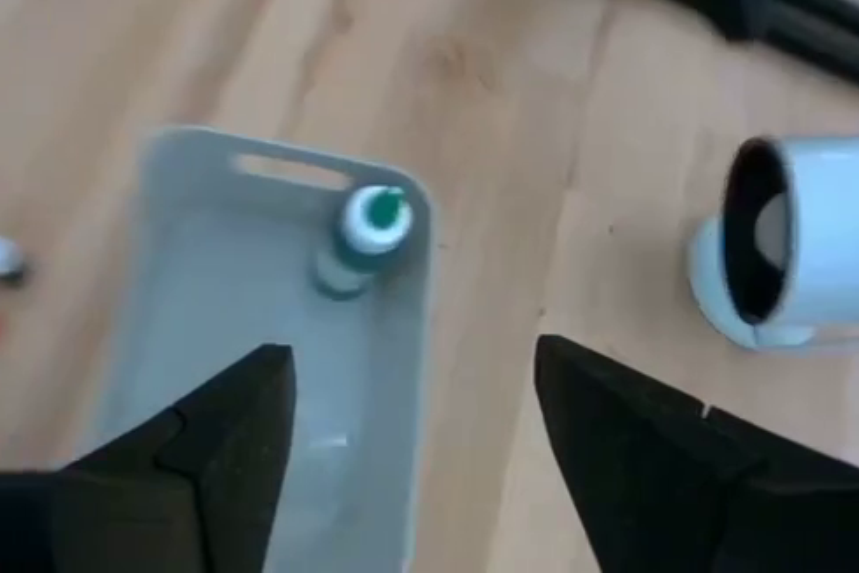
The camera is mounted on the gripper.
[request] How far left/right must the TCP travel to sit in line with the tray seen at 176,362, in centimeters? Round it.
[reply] 11 cm to the left
